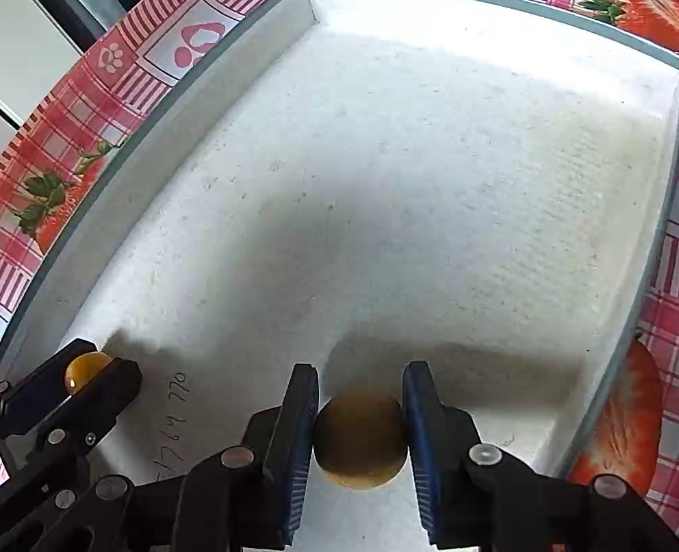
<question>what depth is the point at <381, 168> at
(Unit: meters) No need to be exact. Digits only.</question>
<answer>0.16</answer>
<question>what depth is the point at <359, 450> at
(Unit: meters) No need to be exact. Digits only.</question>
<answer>0.10</answer>
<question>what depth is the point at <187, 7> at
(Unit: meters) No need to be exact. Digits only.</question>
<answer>0.23</answer>
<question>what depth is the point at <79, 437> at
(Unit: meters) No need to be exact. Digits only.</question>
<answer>0.12</answer>
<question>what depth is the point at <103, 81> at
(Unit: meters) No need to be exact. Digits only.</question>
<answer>0.21</answer>
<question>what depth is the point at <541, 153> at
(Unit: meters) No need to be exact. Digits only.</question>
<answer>0.14</answer>
